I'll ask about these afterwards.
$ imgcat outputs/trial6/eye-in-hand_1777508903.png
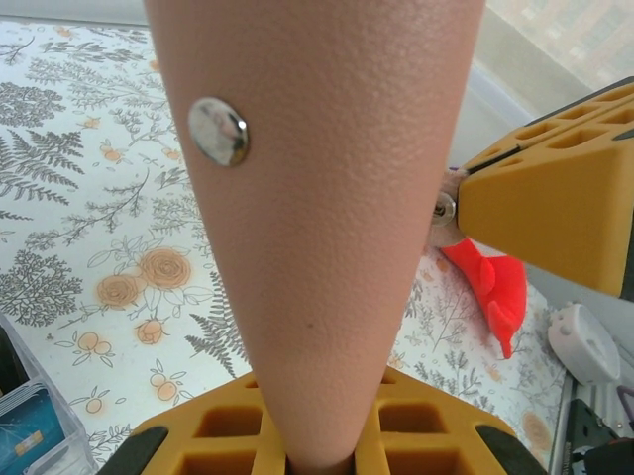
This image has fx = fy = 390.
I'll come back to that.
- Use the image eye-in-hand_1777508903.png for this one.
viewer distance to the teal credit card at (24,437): 182 millimetres
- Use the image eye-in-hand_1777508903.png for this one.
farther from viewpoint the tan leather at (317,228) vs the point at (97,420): the point at (97,420)
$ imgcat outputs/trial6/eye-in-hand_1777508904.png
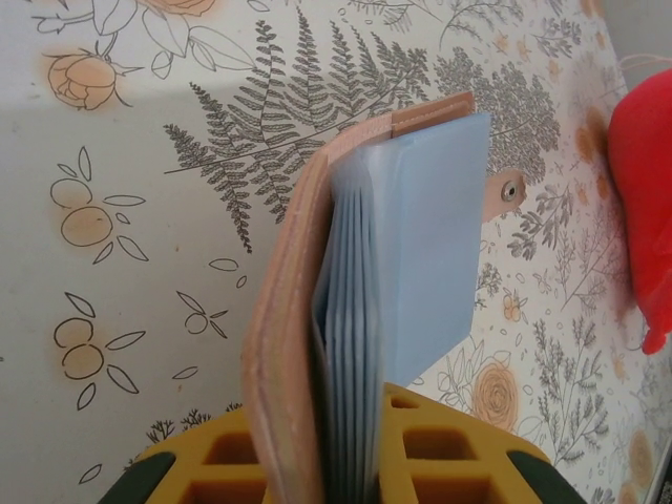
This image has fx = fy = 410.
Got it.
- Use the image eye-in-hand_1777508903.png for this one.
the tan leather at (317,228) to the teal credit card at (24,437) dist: 219 millimetres
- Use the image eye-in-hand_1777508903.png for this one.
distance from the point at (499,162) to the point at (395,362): 305 millimetres
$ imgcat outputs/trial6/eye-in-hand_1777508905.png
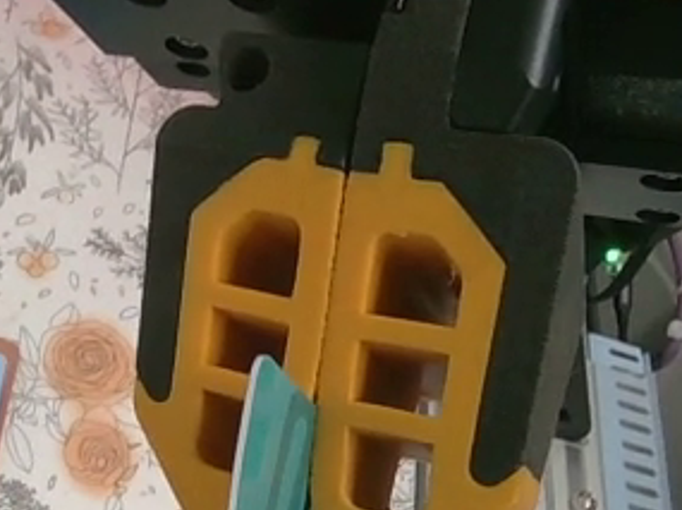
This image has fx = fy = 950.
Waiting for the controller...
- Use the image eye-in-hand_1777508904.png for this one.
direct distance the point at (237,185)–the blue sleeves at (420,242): 66 millimetres
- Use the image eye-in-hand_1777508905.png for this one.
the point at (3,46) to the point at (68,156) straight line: 73 millimetres
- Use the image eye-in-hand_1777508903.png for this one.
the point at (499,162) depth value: 104 millimetres
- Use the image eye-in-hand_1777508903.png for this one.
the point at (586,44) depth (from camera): 552 millimetres
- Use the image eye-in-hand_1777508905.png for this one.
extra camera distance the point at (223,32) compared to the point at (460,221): 23 millimetres
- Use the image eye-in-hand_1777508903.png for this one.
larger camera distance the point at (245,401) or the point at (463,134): the point at (463,134)
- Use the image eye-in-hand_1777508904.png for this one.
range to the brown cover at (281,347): 53 millimetres
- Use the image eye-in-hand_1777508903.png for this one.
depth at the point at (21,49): 388 millimetres
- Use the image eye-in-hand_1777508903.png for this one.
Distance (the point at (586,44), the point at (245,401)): 699 millimetres
